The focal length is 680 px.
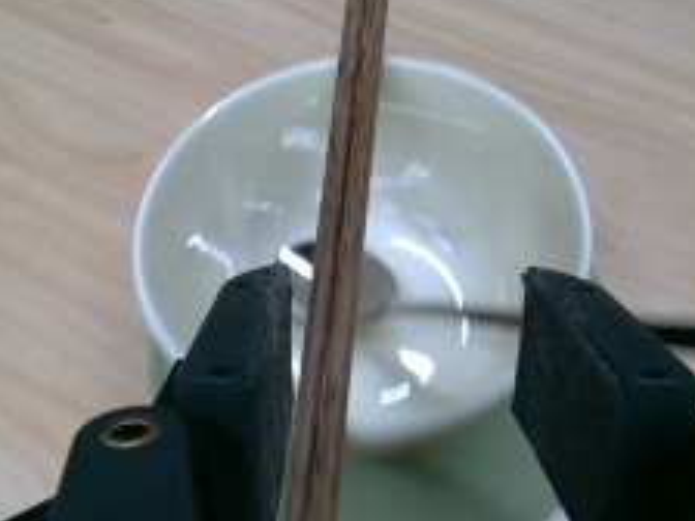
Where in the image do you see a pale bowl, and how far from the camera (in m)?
[473, 162], 0.217 m

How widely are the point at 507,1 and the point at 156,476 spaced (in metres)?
0.320

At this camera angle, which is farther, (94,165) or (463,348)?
(94,165)

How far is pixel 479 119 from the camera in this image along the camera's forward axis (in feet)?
0.684

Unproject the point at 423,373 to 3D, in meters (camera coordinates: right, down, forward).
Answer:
(0.025, 0.037, 0.217)

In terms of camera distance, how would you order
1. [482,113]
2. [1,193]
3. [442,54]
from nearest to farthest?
[482,113] < [1,193] < [442,54]

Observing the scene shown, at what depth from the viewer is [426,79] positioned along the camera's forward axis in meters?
0.212

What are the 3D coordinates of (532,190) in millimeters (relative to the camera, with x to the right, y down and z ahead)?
(54, -20, 200)

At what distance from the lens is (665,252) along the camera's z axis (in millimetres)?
250

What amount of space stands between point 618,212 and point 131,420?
0.758 feet

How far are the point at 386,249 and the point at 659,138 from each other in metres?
0.130

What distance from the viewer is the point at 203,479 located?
72 mm

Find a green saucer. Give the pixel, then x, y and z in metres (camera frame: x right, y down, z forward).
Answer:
(442, 513), at (0.029, 0.077, 0.200)

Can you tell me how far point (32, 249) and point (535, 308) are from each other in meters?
0.229

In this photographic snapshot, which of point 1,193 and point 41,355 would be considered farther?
point 1,193

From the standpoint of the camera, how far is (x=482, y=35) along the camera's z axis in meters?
0.320

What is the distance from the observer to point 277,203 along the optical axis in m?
0.236

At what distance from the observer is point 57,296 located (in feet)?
0.844

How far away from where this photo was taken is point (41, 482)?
0.716 feet
